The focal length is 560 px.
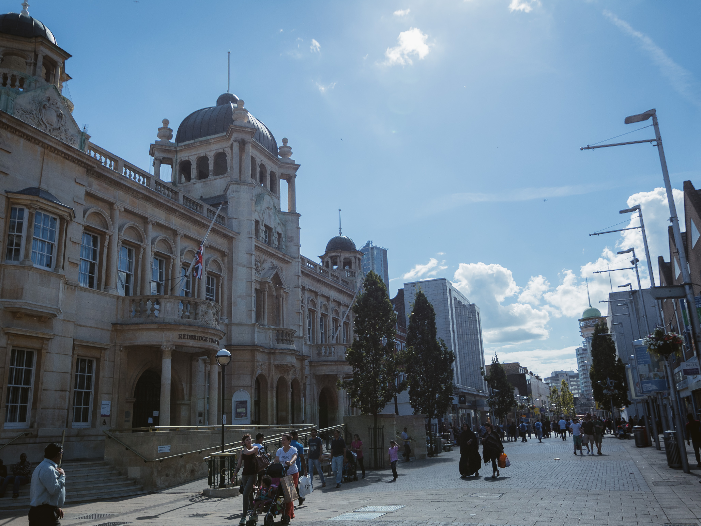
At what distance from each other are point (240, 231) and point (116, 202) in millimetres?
8461

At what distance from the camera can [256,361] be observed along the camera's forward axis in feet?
96.4

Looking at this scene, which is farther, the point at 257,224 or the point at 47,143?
the point at 257,224

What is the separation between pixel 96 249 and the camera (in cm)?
2255

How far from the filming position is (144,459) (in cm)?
1800

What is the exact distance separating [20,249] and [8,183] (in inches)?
86.5

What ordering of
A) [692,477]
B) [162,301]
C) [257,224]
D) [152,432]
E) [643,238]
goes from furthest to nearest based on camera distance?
[257,224]
[643,238]
[162,301]
[152,432]
[692,477]

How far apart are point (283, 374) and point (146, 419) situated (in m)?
9.19

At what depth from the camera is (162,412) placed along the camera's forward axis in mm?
22023

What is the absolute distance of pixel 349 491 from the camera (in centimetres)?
1692

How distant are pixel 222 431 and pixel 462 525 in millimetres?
10161

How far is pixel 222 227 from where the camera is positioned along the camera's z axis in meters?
29.2

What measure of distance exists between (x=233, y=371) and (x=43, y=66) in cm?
1599

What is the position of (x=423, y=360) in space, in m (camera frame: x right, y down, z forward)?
(4.81, 6.45, 36.84)

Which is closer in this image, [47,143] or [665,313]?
[47,143]

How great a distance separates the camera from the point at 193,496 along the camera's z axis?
1670cm

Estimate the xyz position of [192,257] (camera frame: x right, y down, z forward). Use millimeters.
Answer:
(-7751, -263, 27757)

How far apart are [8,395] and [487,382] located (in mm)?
55436

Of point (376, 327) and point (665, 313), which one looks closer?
point (376, 327)

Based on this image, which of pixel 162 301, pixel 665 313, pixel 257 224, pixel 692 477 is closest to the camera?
pixel 692 477

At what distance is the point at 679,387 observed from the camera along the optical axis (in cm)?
3907

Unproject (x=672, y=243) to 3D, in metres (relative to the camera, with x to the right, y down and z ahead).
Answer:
(21.25, -1.32, 36.35)

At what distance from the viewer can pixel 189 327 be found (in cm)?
2278
